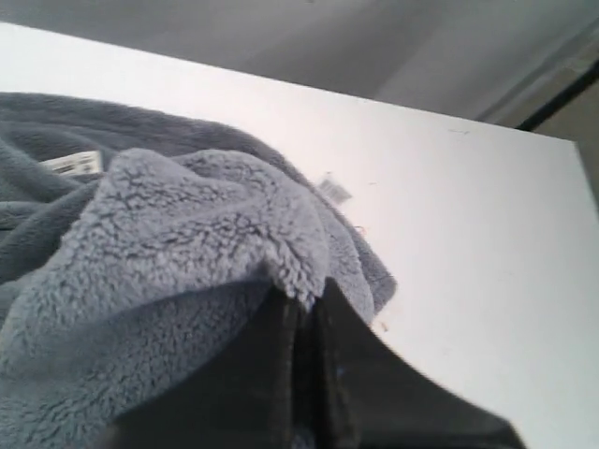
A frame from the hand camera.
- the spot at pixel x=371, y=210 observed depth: 14.9 inches
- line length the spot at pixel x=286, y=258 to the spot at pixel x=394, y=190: 11.8 inches
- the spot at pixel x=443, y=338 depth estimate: 14.0 inches
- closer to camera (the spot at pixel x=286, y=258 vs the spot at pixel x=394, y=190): The spot at pixel x=286, y=258
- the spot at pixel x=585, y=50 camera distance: 31.9 inches
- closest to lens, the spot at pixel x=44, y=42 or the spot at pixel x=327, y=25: The spot at pixel x=44, y=42
